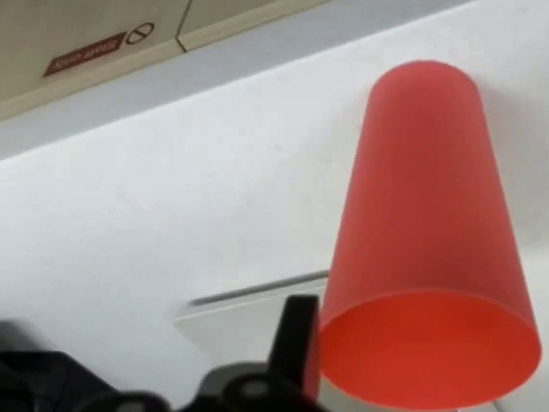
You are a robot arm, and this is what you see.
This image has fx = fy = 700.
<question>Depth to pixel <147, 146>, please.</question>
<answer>~414 millimetres</answer>
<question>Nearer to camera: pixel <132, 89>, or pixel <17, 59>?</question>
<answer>pixel <132, 89></answer>
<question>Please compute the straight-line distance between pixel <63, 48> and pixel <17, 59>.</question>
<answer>~50 millimetres</answer>
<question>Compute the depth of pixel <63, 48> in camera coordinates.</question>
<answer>~548 millimetres</answer>
